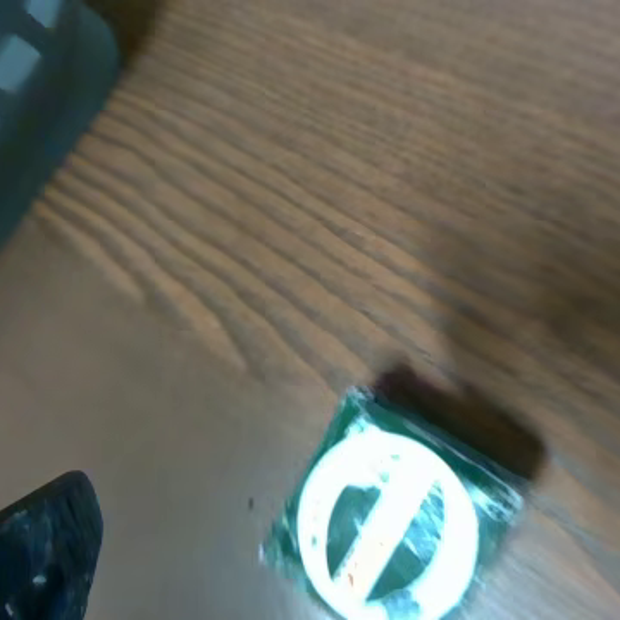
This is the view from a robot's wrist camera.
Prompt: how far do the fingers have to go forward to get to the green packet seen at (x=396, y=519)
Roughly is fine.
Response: Approx. 0.05 m.

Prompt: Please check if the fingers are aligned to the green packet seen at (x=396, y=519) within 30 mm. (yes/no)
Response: no

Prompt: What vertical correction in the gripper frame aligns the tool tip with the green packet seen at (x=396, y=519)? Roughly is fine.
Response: Down: 0.05 m.

